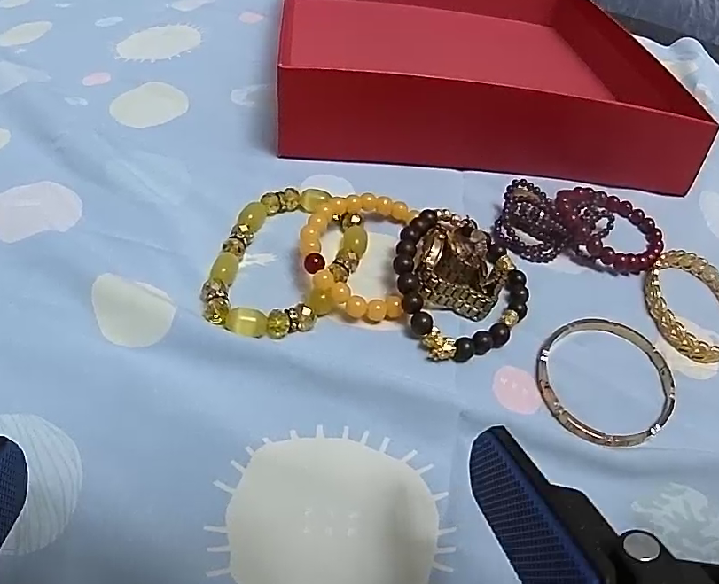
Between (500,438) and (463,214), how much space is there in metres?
0.148

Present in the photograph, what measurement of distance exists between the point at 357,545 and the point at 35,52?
385 mm

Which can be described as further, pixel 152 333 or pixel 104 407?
pixel 152 333

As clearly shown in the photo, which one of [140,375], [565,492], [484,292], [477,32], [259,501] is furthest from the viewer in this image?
[477,32]

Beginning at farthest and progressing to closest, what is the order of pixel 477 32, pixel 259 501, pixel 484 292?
pixel 477 32 → pixel 484 292 → pixel 259 501

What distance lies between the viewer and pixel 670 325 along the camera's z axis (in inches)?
8.24

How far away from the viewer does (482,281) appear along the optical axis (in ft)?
0.665

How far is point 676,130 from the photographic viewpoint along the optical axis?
0.807ft

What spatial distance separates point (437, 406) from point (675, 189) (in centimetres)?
21.2

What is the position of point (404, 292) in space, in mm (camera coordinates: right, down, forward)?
(16, 0, 196)

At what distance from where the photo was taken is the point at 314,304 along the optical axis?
19.4 cm

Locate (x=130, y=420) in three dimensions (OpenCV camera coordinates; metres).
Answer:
(-0.070, 0.041, 0.156)

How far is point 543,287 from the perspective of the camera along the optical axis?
0.219 metres

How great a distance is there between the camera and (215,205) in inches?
8.91

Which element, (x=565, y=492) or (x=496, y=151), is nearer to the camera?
(x=565, y=492)

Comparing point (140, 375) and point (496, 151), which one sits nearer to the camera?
point (140, 375)

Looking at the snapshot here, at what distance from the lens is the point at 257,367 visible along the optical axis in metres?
0.176

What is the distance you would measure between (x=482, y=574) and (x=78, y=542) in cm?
11.5

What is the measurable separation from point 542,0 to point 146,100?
349 mm

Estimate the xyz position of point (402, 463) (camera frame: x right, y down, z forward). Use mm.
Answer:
(15, 52, 161)

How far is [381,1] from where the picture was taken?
41.2 centimetres

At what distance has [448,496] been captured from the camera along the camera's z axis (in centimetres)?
15.5

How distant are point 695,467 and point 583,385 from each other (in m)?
0.058
